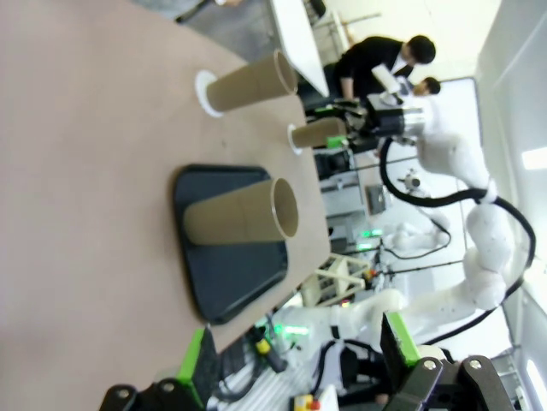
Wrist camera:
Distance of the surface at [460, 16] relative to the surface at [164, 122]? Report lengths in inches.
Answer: 160.1 inches.
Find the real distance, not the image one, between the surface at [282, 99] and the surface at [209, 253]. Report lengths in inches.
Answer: 23.9 inches.
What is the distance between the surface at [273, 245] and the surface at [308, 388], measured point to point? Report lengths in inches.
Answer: 30.0 inches.
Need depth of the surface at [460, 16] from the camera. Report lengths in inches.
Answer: 109.6 inches.
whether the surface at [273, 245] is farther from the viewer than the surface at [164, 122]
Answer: Yes.
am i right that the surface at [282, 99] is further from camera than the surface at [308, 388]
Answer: No.
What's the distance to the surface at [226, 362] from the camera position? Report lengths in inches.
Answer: 27.1 inches.
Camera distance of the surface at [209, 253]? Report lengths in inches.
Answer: 19.8 inches.
